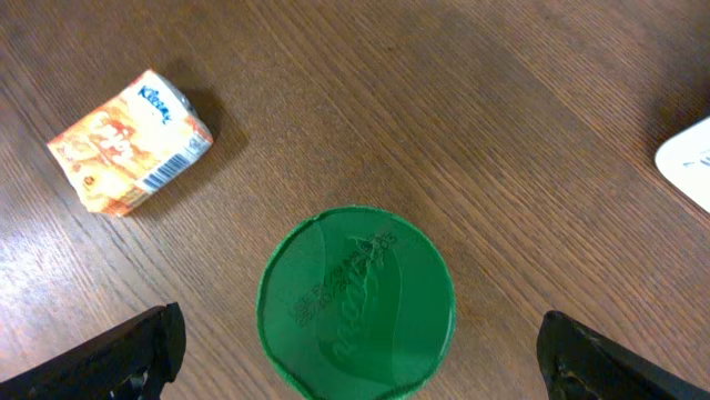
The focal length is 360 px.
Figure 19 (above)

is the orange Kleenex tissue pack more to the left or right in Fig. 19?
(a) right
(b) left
b
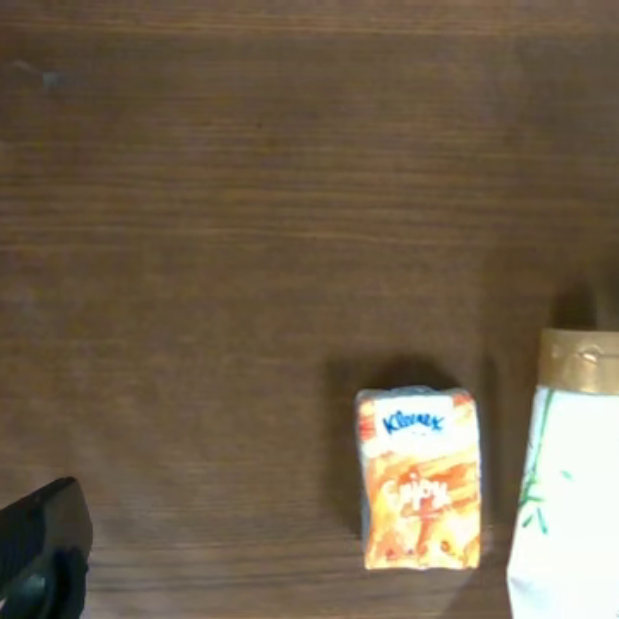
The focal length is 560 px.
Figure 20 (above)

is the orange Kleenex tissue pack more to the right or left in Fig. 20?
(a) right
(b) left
a
